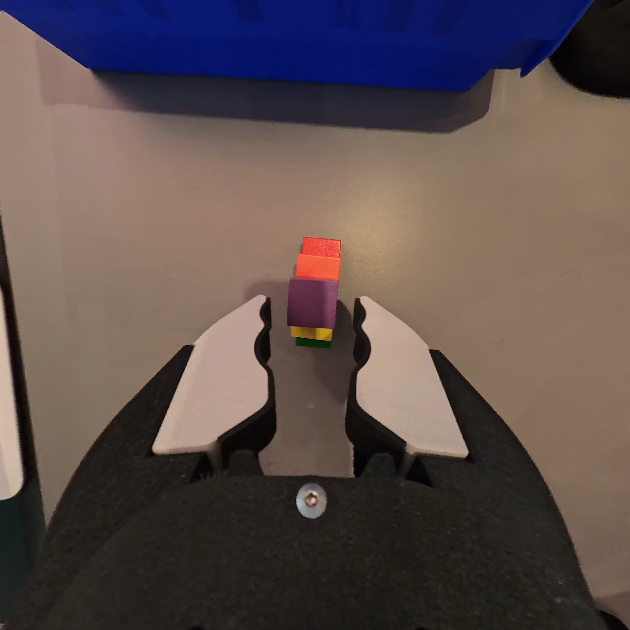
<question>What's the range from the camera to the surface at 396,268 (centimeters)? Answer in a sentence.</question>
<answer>In this image, the depth of the surface at 396,268 is roughly 20.1 centimeters.</answer>
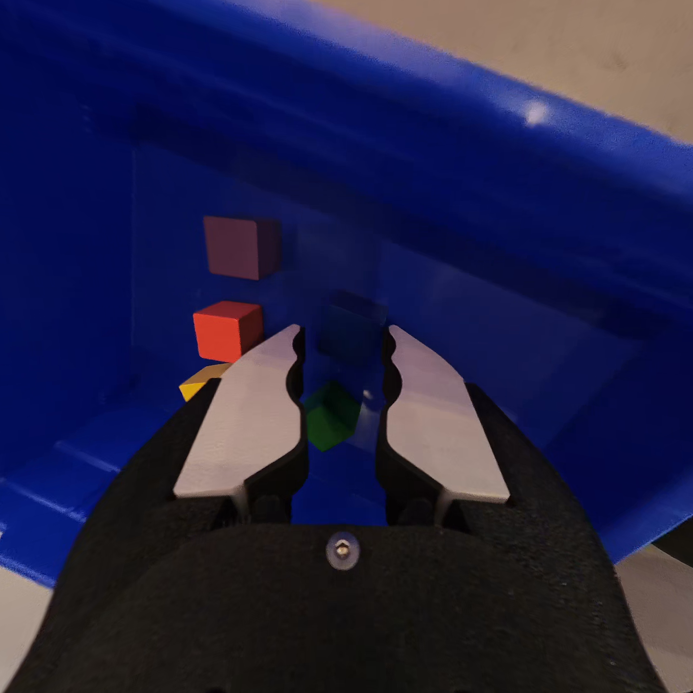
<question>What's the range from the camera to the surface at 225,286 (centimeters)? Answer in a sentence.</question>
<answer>In this image, the depth of the surface at 225,286 is roughly 16.4 centimeters.</answer>
